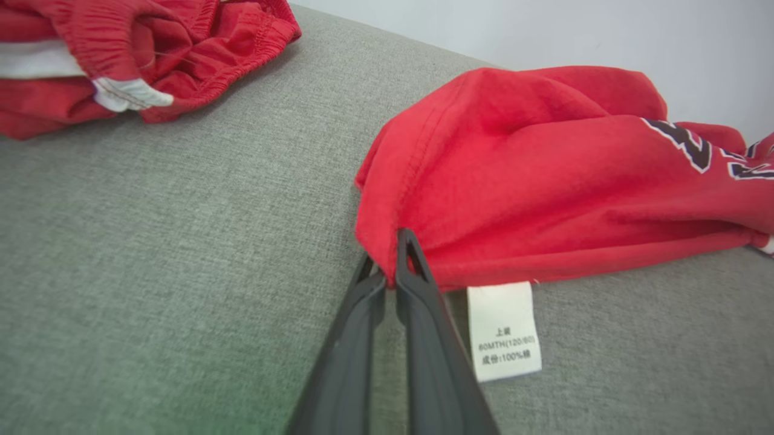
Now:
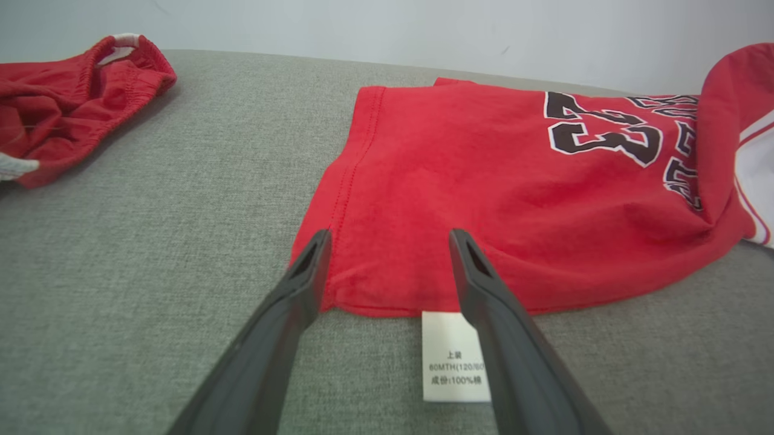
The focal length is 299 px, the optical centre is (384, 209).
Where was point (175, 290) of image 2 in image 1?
[316, 282]
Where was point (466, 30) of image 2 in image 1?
[568, 45]
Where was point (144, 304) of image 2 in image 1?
[283, 292]
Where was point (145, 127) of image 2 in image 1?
[269, 81]
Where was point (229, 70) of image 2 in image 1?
[343, 36]
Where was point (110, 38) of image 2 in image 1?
out of view
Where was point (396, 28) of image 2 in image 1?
[497, 26]
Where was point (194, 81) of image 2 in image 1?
[311, 41]
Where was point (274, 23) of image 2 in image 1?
out of view
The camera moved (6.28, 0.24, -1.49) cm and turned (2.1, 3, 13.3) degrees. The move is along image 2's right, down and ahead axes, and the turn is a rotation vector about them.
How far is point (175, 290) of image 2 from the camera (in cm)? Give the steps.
In image 1: (316, 282)
Lens distortion: small
Without the rotation = (316, 282) rotated by (-2.1, -3, -13.3) degrees = (319, 310)
Shift in x = 319 - 175 = 144 px
Pixels from centre = 319 - 384 = -65 px
Depth = (focal length × move right - pixels from centre × move ahead) / shift = (299 × 6.28 - (-65) × (-1.49)) / 144 = (1877.72 - 96.85) / 144 = 1780.87 / 144 = 12.4 cm
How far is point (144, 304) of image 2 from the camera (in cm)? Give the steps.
In image 1: (283, 292)
Lens distortion: small
Without the rotation = (283, 292) rotated by (-2.1, -3, -13.3) degrees = (288, 329)
Shift in x = 288 - 144 = 144 px
Pixels from centre = 288 - 384 = -96 px
Depth = (focal length × move right - pixels from centre × move ahead) / shift = (299 × 6.28 - (-96) × (-1.49)) / 144 = (1877.72 - 143.04) / 144 = 1734.68 / 144 = 12.0 cm
